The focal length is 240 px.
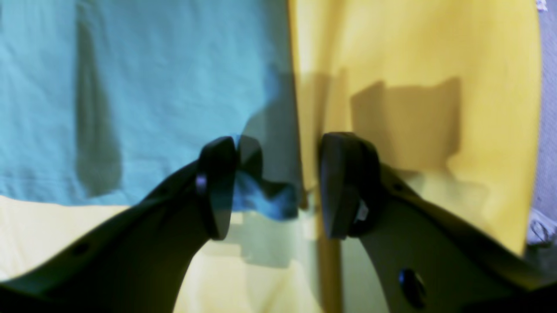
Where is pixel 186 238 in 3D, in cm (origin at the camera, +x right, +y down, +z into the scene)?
(-3.3, 2.7, 8.0)

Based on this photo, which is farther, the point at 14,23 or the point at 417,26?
the point at 14,23

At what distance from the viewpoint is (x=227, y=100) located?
4.62 inches

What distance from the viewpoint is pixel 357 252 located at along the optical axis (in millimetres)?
124

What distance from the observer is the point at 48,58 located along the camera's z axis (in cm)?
13.3

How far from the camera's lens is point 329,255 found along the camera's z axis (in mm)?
126

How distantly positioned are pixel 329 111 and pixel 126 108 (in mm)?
109

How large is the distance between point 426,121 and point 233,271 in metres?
0.132

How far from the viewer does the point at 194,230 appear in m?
0.083

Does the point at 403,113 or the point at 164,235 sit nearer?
the point at 164,235

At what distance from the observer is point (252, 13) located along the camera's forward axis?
10.3cm

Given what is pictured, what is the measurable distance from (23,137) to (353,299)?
0.229 meters

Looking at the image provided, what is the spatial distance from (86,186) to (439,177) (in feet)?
0.655

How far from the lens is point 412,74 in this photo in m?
0.098

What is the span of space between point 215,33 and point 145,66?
0.042m

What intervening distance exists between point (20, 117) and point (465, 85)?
9.80 inches

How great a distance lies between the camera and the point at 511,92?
91mm

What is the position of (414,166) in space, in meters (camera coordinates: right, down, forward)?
(0.060, 0.003, 0.107)

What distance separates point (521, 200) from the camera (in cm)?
10.1

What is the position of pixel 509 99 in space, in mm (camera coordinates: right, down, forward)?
(90, -24, 92)

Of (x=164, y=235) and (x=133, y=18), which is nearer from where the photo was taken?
(x=164, y=235)
